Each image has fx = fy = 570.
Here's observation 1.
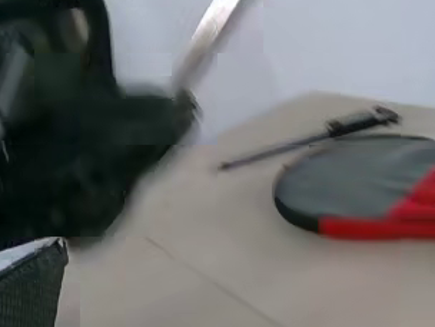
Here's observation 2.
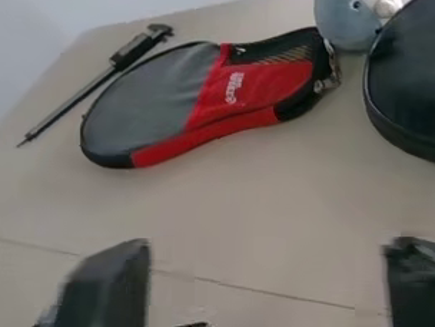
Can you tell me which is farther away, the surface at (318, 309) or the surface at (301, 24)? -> surface at (301, 24)
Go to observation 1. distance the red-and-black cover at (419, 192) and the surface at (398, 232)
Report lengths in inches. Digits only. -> 2.0
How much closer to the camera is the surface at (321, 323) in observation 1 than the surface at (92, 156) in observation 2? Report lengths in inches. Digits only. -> 6.7
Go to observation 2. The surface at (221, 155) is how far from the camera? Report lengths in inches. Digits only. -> 18.8
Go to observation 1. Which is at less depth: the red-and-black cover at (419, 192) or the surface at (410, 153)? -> red-and-black cover at (419, 192)
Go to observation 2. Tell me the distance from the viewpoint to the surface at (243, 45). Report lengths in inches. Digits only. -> 22.1
